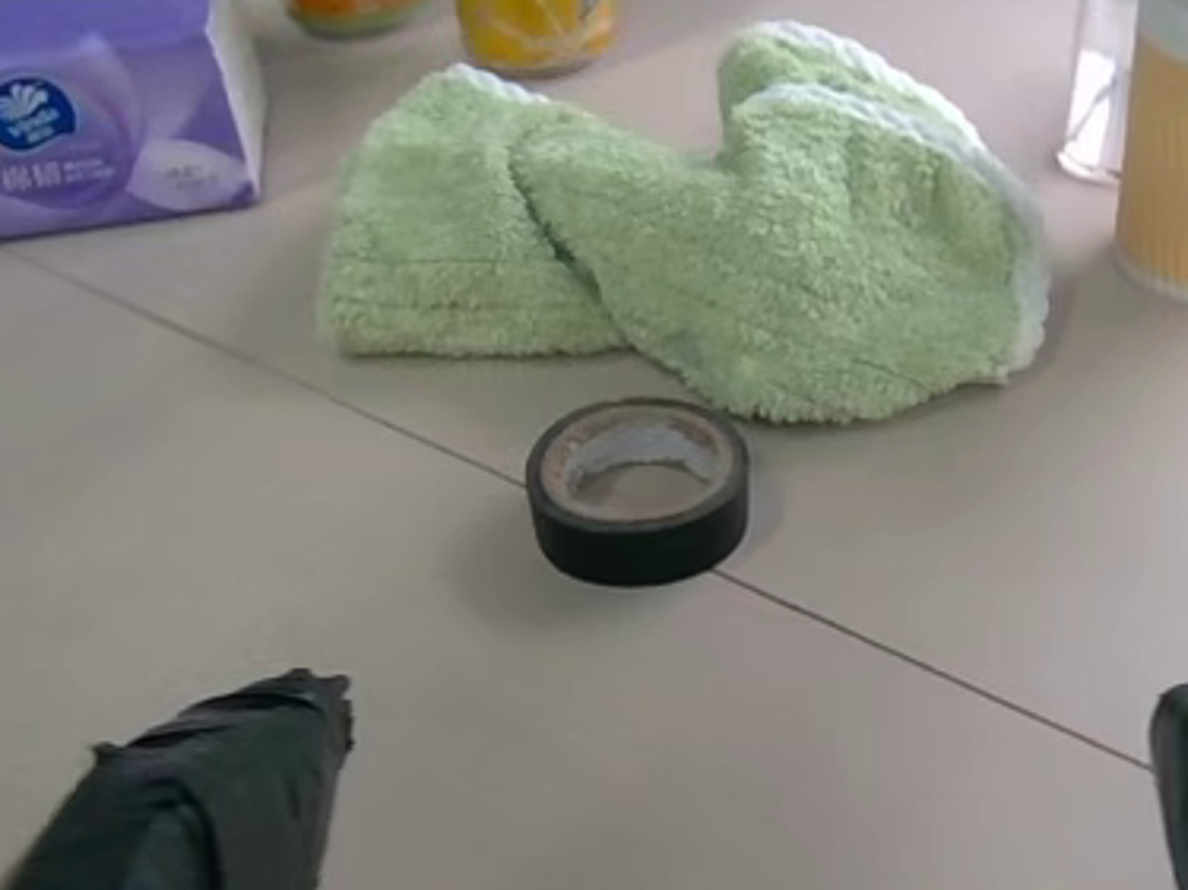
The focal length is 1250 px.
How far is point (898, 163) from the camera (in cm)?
33.0
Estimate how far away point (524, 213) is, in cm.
33.6
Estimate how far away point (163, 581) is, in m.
0.295
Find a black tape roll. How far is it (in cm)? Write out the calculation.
Position in the image: (644, 546)
Edges: (530, 492), (746, 492)
Size in pixels = 746 - 530 = 216 px
Physical size: about 4.9 cm
Depth = focal length * physical size / size in pixels = 1250 * 4.9 / 216 = 28.4 cm
